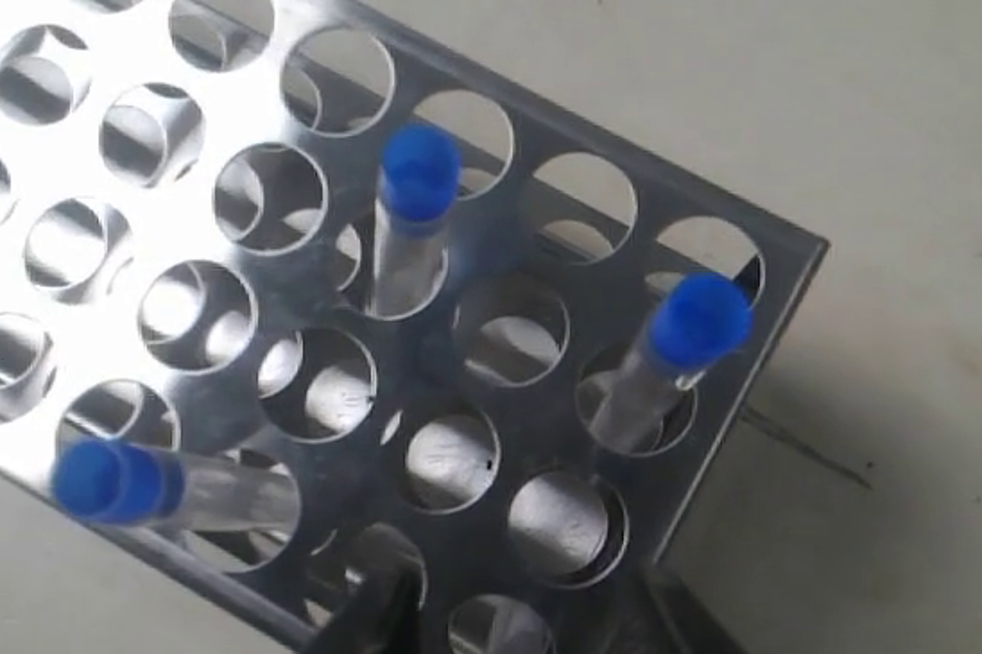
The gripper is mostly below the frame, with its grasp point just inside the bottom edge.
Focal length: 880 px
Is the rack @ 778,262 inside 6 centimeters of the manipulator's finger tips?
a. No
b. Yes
a.
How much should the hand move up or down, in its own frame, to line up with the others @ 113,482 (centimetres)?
up 1.7 centimeters
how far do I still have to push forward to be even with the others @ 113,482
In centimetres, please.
1.0 centimeters
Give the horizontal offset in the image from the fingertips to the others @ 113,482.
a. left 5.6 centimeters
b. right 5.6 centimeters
a.
